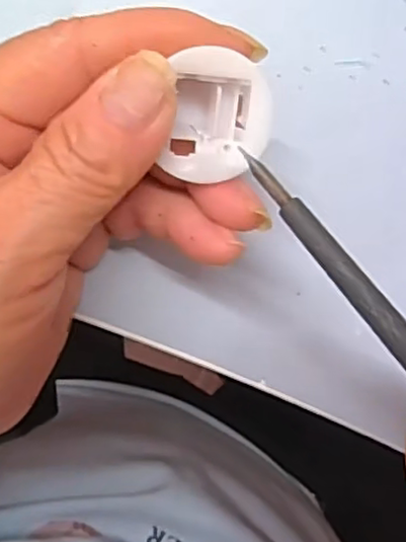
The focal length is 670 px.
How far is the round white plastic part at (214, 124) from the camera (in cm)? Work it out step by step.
Endpoints: (212, 45), (212, 185)
Real size ≈ 3.4 cm
Apparent size = 185 - 45 = 140 px
Distance = focal length × real size / apparent size = 670 × 3.4 / 140 = 16.3 cm
